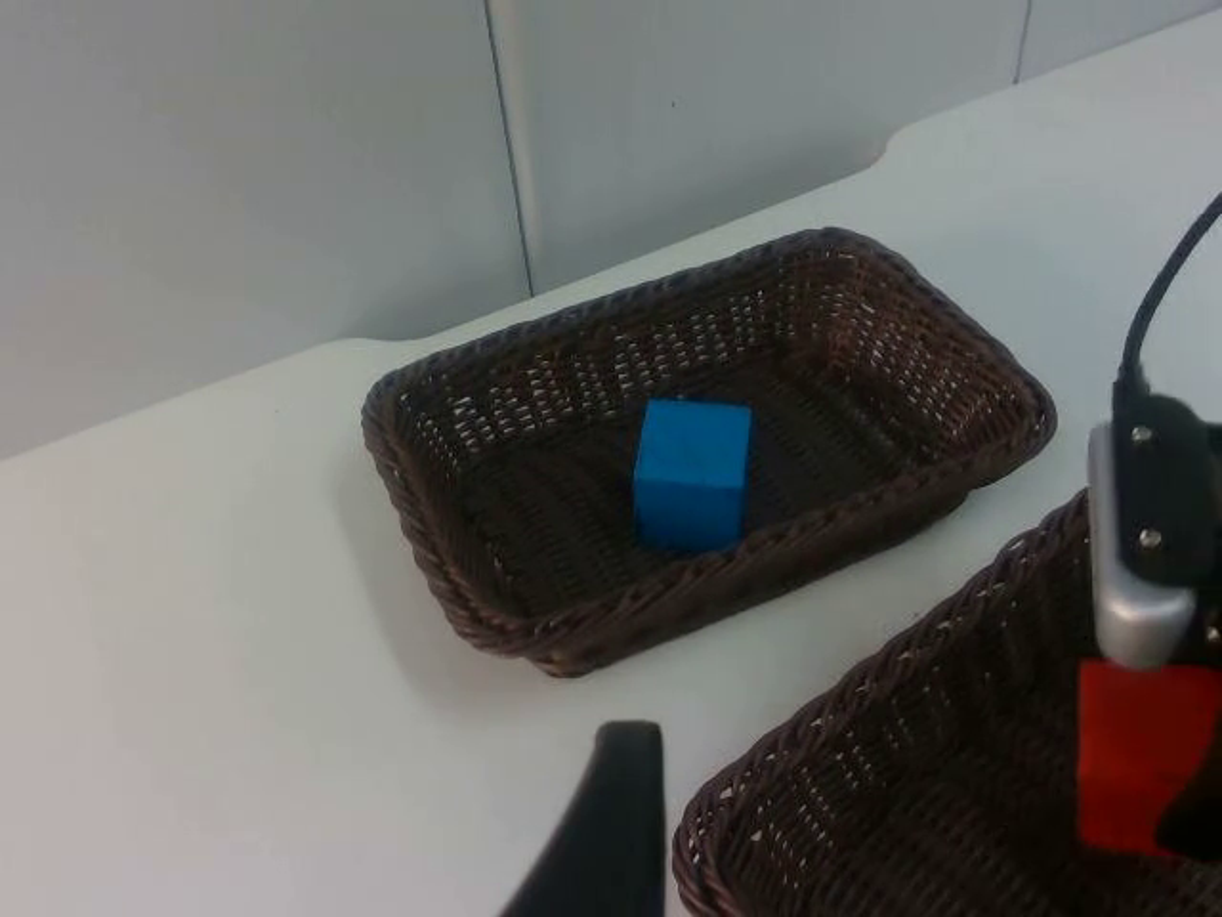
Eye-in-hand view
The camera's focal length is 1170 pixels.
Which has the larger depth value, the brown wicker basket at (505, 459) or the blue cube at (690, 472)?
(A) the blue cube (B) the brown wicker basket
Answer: (B)
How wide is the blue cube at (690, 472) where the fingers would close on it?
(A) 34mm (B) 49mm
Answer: (B)
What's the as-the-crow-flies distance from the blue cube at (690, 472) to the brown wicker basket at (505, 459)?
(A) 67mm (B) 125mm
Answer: (B)
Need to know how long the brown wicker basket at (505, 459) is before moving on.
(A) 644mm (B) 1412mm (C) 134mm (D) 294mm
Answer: (D)
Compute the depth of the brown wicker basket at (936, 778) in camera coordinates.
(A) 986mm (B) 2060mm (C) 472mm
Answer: (C)
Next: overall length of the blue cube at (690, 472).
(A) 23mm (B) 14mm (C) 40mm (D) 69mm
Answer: (D)
